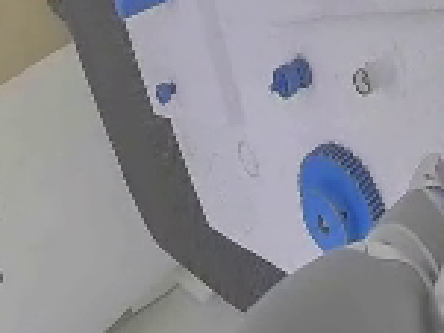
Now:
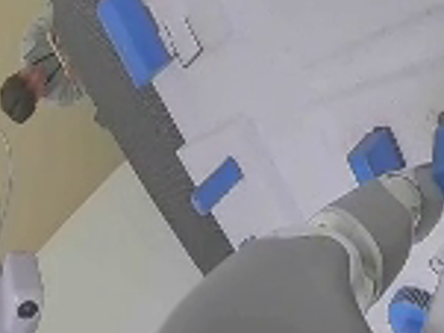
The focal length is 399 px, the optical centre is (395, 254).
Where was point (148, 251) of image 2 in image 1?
[73, 142]
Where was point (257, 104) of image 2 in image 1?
out of view
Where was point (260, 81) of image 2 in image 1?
out of view
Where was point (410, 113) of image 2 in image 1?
out of view
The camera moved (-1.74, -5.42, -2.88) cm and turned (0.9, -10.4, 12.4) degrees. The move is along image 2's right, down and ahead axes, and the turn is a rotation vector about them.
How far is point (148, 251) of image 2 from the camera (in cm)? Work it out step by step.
In image 1: (73, 142)
Lens distortion: too large to triangulate
Depth ≈ 119.3 cm
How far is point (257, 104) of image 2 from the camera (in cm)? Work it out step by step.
In image 1: out of view, so can't triangulate
Depth ≈ 20.9 cm
